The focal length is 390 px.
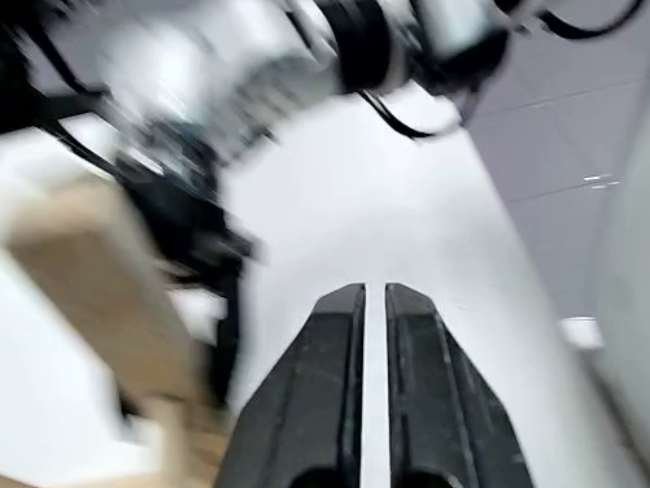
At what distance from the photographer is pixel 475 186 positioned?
41.0 cm

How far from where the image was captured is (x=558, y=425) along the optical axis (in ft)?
0.84

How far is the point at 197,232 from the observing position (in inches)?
8.60

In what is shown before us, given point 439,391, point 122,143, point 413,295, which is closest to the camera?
point 439,391

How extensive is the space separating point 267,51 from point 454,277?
0.769 ft

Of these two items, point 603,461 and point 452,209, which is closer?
point 603,461

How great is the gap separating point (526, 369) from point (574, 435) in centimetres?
5.2

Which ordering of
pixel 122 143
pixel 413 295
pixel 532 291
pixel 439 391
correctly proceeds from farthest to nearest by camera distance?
pixel 532 291 > pixel 122 143 > pixel 413 295 > pixel 439 391

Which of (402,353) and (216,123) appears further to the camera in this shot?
(216,123)

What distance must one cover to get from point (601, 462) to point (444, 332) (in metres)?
0.27

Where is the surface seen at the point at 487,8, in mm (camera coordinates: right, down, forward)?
(109, -158, 261)

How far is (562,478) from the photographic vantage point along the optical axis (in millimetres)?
238

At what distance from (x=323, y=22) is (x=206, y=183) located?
127 mm

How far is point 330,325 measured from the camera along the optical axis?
0.07 meters

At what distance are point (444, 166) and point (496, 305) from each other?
0.605 feet

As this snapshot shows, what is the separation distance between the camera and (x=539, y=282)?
0.32 m

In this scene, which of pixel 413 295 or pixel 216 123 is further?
pixel 216 123

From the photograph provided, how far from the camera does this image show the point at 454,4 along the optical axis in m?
0.26

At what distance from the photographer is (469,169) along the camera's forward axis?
0.43 m

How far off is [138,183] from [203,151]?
43mm

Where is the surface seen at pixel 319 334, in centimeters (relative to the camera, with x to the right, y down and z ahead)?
(-0.1, 1.7, 7.1)

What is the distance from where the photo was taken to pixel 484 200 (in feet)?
1.30

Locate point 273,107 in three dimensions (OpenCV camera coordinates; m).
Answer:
(-0.032, -0.087, 0.260)
